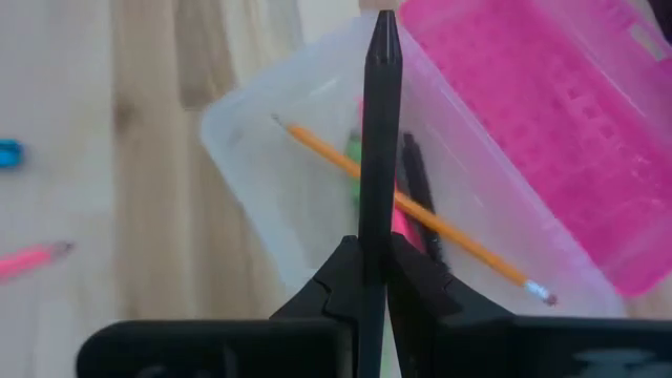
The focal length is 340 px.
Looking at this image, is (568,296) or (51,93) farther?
(51,93)

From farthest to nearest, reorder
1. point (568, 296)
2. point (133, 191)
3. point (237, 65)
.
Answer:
point (237, 65) → point (133, 191) → point (568, 296)

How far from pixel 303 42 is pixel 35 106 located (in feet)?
0.593

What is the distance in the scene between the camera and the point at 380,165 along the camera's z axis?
0.091 m

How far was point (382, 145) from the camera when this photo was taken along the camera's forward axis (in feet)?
0.293

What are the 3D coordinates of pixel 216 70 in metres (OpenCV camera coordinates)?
(-0.081, -0.082, 0.231)

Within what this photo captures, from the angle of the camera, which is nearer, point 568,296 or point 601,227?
point 568,296

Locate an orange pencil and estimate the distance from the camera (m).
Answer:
[437, 222], 0.195 m

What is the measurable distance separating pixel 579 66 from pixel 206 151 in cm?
26.4

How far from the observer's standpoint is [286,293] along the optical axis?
0.200 m

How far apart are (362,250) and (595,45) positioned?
0.828 ft

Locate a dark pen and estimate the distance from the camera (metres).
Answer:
[377,148], 0.089 metres

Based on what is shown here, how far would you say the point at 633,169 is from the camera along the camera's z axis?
22.4cm

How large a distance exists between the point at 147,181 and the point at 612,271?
0.941 feet

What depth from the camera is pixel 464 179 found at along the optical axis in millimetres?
214

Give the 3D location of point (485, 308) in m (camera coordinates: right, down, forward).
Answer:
(0.028, 0.021, 0.062)

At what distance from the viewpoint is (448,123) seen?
0.203 meters

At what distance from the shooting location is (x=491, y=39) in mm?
244

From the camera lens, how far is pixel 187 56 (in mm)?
233
